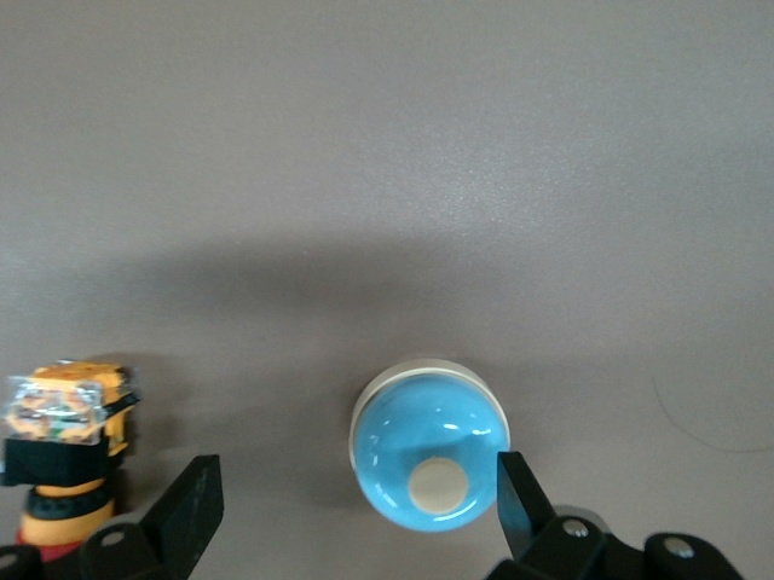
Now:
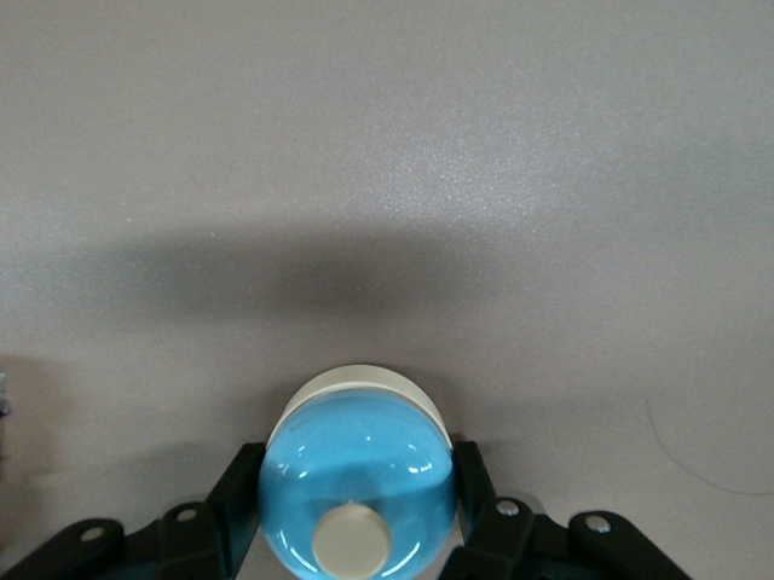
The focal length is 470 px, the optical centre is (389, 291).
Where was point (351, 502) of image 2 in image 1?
[434, 456]
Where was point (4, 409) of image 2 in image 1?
[138, 396]
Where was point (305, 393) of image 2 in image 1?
[382, 378]
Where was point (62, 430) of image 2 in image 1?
[184, 414]
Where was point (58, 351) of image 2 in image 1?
[181, 349]
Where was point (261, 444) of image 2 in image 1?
[346, 420]
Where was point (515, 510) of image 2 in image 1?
on the gripper
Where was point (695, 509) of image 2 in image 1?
[694, 464]
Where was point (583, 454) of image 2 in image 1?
[602, 422]
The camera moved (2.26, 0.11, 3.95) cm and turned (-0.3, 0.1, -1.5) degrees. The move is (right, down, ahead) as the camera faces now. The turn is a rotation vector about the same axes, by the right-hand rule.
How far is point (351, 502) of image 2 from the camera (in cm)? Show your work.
In image 1: (434, 456)
Lens distortion: small
With the camera's turn undone = (434, 456) rotated by (0.3, -0.1, 1.5) degrees = (429, 454)
Shift in x = 429 - 351 = 78 px
Pixels from centre = 429 - 389 = 40 px
Depth = (focal length * move right - pixels from centre * move ahead) / shift = (470 * 2.26 - 40 * 3.95) / 78 = (1062.2 - 158) / 78 = 904.2 / 78 = 11.6 cm
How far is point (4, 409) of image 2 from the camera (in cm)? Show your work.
In image 1: (138, 396)
Lens distortion: small
With the camera's turn undone = (138, 396) rotated by (0.3, -0.1, 1.5) degrees = (135, 387)
Shift in x = 135 - 4 = 131 px
Pixels from centre = 135 - 389 = -254 px
Depth = (focal length * move right - pixels from centre * move ahead) / shift = (470 * 2.26 - (-254) * 3.95) / 131 = (1062.2 - (-1003.3)) / 131 = 2065.5 / 131 = 15.8 cm
